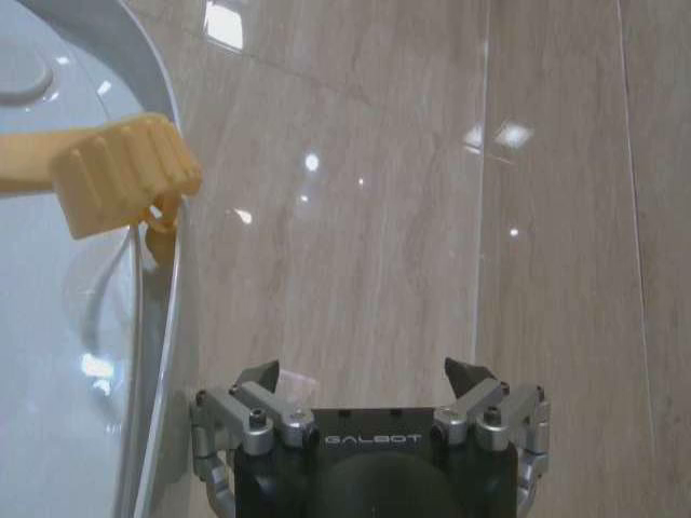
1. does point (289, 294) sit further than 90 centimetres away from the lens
No
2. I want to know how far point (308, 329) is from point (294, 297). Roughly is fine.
5 centimetres
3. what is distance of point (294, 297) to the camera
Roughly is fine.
66 centimetres
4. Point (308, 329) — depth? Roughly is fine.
65 centimetres
